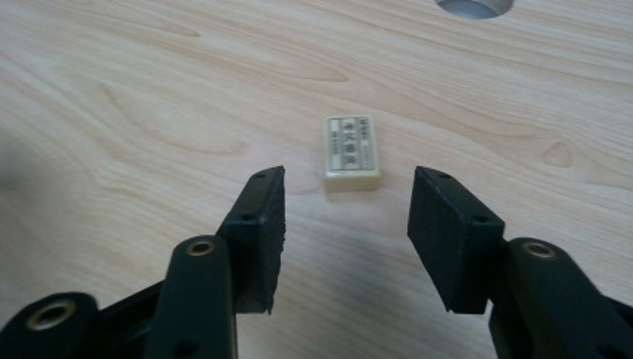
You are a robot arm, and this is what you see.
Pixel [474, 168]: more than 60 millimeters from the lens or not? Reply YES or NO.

YES.

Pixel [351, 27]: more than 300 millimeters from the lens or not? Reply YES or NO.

NO.

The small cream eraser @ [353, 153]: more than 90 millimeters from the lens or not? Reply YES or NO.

YES.

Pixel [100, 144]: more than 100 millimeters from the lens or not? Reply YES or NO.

YES.

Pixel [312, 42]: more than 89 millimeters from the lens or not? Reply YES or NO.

YES.

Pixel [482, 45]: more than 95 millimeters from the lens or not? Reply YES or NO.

YES.

